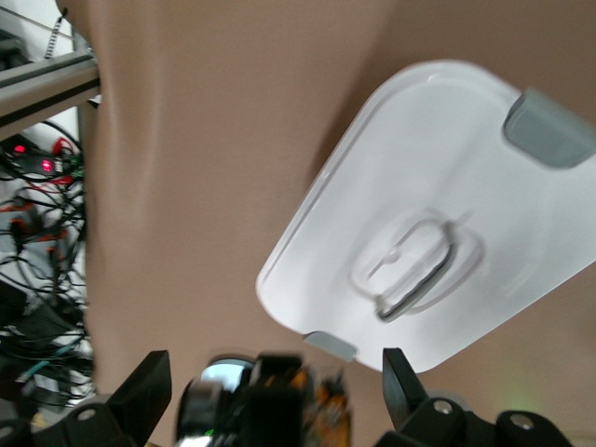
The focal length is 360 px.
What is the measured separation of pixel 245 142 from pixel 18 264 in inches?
22.26

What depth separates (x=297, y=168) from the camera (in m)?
0.478

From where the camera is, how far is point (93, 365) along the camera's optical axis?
929mm

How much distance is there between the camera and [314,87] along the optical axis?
41.3 cm

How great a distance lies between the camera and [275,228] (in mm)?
546

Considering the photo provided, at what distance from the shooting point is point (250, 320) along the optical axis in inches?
27.18

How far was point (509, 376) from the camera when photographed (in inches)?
25.51

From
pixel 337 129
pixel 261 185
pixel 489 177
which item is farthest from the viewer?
pixel 261 185

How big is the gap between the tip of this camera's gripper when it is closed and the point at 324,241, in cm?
19.0

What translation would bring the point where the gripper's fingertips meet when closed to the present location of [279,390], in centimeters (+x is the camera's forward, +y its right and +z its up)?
(3.7, -0.1, -3.3)

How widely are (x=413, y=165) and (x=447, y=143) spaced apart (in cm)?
2.9

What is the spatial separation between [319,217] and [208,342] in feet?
1.792

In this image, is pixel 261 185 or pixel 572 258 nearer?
pixel 572 258

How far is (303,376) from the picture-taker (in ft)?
0.723

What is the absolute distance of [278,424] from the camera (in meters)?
0.191

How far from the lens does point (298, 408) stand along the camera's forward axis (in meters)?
0.195

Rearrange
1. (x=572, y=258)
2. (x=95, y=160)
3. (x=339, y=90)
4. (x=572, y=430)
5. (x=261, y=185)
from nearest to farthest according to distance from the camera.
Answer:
(x=572, y=258) → (x=339, y=90) → (x=261, y=185) → (x=95, y=160) → (x=572, y=430)

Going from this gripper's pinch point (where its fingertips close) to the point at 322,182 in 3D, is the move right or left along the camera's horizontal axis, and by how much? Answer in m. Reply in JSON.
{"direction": "right", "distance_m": 0.030}

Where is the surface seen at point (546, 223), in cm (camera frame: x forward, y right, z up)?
(29.0, 20.0, 0.1)

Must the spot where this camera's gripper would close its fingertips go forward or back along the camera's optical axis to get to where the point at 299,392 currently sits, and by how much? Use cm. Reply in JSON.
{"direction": "forward", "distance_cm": 3.8}

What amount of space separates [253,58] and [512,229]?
0.319 meters

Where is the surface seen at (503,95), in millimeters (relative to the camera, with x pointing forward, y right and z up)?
(245, 139, 89)

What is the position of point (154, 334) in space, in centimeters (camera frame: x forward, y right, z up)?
(78.6, -32.0, -24.1)

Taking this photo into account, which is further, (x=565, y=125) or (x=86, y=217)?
(x=86, y=217)

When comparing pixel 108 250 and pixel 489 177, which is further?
pixel 108 250

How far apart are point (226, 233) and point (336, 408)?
1.277 ft

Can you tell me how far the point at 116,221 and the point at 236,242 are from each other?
0.208 meters
